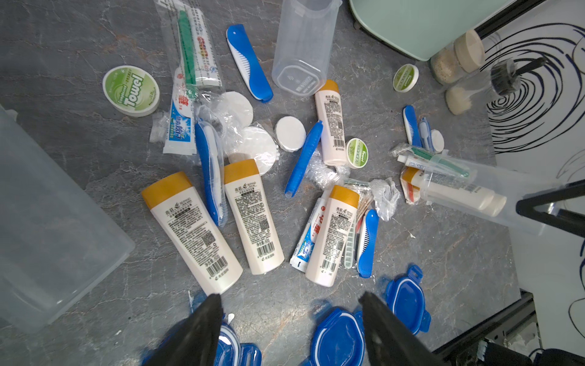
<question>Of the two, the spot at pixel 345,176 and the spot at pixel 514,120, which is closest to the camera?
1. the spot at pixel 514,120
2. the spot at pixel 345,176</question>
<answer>2.</answer>
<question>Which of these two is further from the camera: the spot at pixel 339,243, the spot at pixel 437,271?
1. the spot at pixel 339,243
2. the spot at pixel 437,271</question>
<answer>2.</answer>
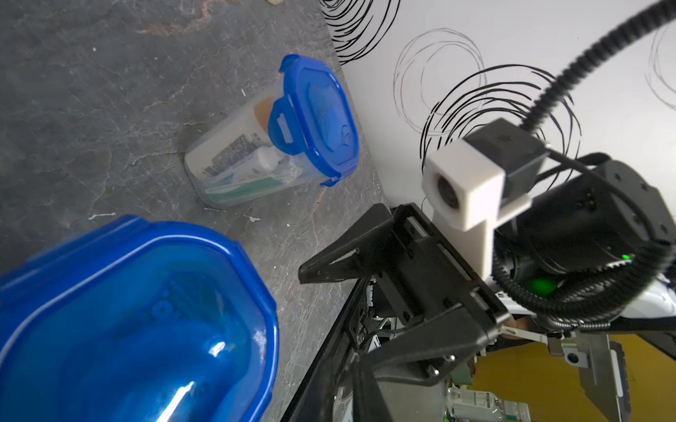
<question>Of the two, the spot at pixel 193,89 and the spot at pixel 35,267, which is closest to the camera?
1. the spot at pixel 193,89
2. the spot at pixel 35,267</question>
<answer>2.</answer>
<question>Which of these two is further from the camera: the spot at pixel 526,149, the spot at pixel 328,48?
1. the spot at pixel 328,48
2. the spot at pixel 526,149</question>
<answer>1.</answer>
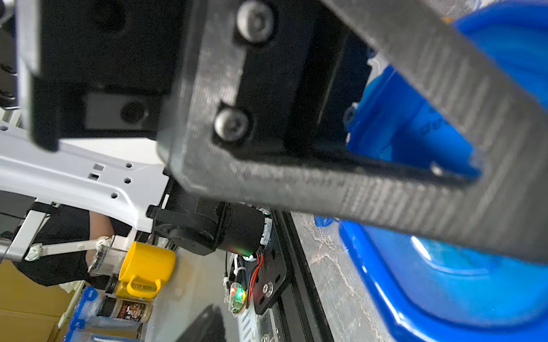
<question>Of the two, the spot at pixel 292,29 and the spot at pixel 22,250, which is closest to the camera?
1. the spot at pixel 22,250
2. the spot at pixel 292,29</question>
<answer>2.</answer>
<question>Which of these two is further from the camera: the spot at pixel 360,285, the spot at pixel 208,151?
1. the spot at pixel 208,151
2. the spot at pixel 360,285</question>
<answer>2.</answer>
